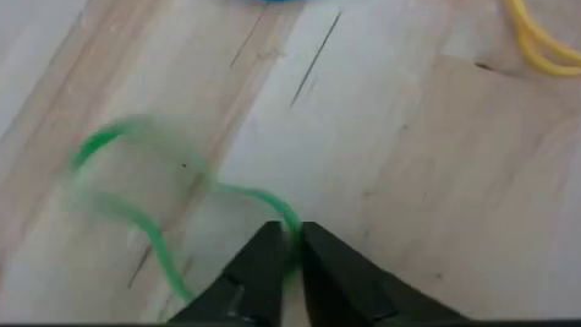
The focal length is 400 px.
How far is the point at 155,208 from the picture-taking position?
0.379 ft

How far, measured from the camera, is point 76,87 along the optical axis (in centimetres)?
12.9

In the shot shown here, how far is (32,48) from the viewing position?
0.439 ft

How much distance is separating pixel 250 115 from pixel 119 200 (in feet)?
0.155

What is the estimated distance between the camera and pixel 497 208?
0.367ft

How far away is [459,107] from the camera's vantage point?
121 millimetres

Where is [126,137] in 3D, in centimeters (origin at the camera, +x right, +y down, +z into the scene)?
(-5.2, -0.8, 12.3)

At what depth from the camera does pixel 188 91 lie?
4.97 inches

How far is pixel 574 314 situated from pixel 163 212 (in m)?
0.112

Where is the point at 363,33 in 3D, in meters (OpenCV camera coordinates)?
(0.023, -0.041, 0.129)

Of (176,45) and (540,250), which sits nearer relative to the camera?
(540,250)

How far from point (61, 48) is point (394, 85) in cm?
11.2

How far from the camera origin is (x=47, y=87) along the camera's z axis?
0.129 m

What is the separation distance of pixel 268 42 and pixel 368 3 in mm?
35

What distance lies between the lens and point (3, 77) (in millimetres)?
131

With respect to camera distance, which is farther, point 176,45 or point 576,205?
point 176,45
